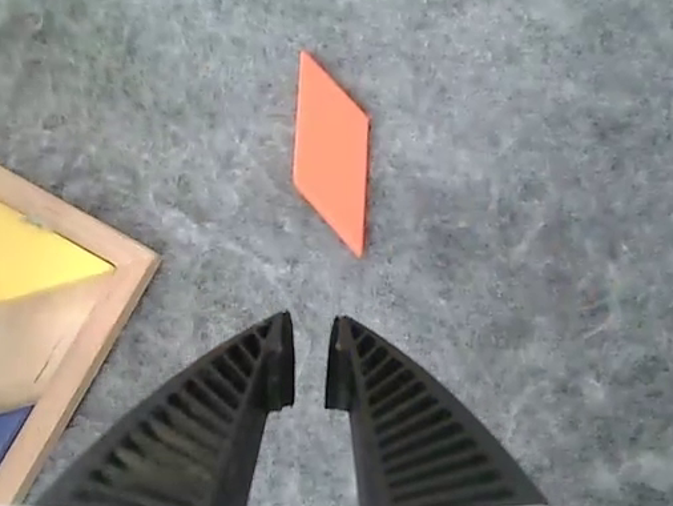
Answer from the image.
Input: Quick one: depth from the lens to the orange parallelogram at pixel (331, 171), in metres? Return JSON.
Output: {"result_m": 0.206}
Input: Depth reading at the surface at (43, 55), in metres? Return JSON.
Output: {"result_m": 0.222}
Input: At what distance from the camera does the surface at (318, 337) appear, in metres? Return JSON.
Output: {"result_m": 0.208}
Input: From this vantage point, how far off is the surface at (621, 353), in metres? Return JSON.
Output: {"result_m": 0.203}
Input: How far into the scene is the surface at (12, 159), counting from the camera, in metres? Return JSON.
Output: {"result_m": 0.217}
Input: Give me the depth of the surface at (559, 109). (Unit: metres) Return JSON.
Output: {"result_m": 0.215}
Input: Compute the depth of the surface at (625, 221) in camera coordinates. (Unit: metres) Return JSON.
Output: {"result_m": 0.208}
